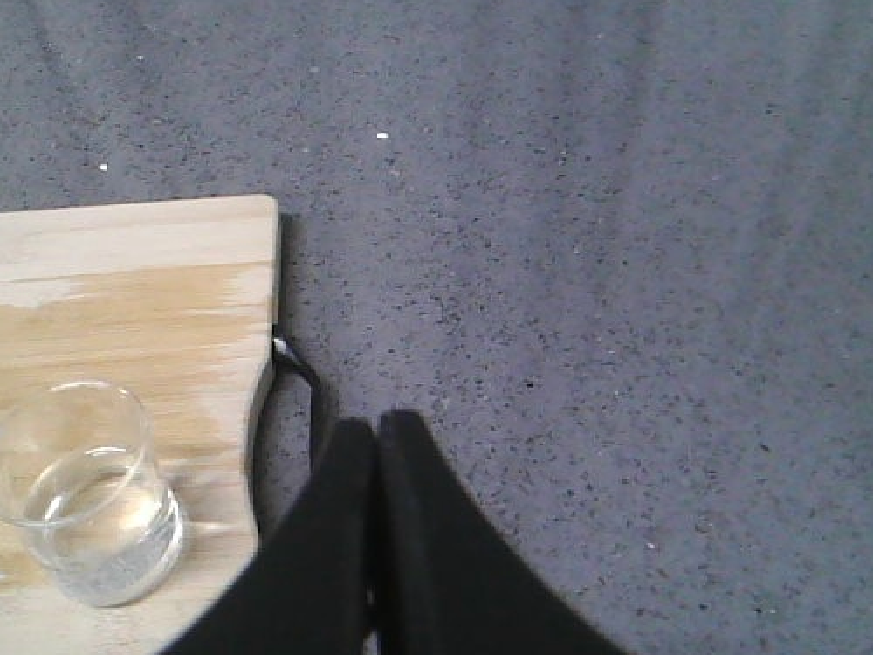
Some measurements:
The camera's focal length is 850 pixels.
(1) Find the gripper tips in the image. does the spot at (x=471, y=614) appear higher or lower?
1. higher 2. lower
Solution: 2.
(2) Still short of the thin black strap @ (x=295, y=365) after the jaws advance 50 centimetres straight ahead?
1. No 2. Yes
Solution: 1.
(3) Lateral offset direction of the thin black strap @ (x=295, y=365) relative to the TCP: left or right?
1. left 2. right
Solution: 1.
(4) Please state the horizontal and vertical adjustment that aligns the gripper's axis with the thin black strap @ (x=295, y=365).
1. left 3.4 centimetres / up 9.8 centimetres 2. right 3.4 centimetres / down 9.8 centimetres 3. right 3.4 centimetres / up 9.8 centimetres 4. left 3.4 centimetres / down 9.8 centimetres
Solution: 4.
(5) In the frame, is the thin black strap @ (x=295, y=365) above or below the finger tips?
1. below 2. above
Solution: 2.
